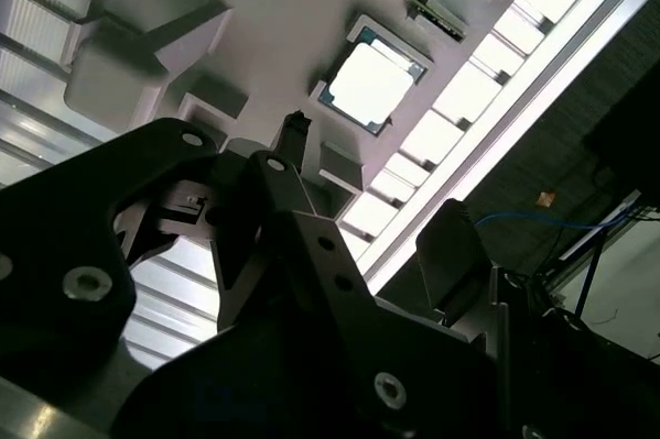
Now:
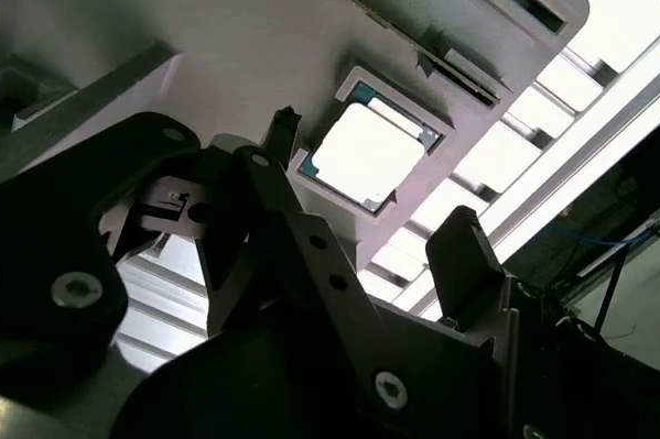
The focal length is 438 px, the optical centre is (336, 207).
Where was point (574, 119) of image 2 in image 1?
[524, 60]
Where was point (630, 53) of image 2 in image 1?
[560, 6]
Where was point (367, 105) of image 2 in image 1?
[370, 44]
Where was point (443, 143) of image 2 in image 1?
[427, 75]
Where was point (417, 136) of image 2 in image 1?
[407, 70]
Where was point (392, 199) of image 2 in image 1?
[389, 122]
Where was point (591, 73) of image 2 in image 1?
[536, 25]
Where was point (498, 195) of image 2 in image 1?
[471, 124]
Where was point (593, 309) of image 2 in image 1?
[575, 295]
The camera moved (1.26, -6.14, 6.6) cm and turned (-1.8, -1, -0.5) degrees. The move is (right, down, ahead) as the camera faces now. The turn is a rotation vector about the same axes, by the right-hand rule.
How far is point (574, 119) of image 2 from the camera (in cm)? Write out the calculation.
Same point in image 1: (524, 60)
Lens distortion: small
Without the rotation = (524, 60) rotated by (1.8, 1, 0.5) degrees = (537, 45)
Parallax in y = 45 − 119 = -74 px
Pixels from centre = 45 − 207 = -162 px
Depth = (focal length × move down − pixels from centre × move ahead) ÷ parallax = (438 × (-6.14) − (-162) × 6.6) ÷ (-74) = (-2689.32 − (-1069.2)) ÷ (-74) = -1620.12 ÷ (-74) = 21.9 cm
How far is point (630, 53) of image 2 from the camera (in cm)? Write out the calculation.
Same point in image 1: (560, 6)
Lens distortion: small
Without the rotation = (560, 6) rotated by (1.8, 1, 0.5) degrees = (575, -11)
Parallax in y = -11 − 53 = -64 px
Pixels from centre = -11 − 207 = -218 px
Depth = (focal length × move down − pixels from centre × move ahead) ÷ parallax = (438 × (-6.14) − (-218) × 6.6) ÷ (-64) = (-2689.32 − (-1438.8)) ÷ (-64) = -1250.52 ÷ (-64) = 19.5 cm
